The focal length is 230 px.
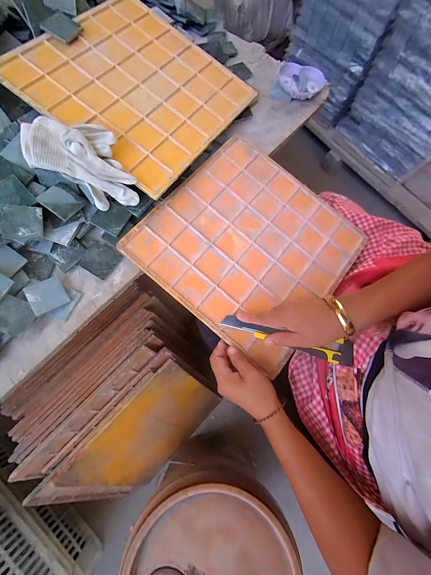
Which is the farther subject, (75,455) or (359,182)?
(359,182)

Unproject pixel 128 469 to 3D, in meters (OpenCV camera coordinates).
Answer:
(-0.220, 0.461, 0.581)

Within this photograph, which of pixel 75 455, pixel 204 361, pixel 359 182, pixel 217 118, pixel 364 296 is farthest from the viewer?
pixel 359 182

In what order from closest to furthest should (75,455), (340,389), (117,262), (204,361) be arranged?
(340,389) → (117,262) → (75,455) → (204,361)

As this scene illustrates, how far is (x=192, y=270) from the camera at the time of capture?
37.3cm

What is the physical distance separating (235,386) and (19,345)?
31.8 centimetres

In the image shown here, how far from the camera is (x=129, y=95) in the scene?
377 mm

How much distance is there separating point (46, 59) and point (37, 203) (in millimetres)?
237

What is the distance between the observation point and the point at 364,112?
0.81 metres

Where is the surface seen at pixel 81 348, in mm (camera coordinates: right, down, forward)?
(-277, 125, 468)

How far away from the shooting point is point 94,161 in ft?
1.05

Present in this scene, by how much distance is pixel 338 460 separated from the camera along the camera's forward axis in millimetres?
328

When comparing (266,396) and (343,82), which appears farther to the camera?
(343,82)

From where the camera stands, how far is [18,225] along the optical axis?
1.057 ft

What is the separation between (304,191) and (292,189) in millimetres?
25

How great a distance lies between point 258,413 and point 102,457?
0.42m

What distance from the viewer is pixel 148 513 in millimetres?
389

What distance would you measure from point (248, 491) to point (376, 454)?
26.2 centimetres

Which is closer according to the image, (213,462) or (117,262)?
(117,262)

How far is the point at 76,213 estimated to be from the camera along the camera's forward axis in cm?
35.3

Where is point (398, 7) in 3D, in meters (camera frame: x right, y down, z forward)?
(0.484, -0.745, 0.606)

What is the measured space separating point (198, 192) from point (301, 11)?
994 millimetres

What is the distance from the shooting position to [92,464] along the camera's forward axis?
488mm
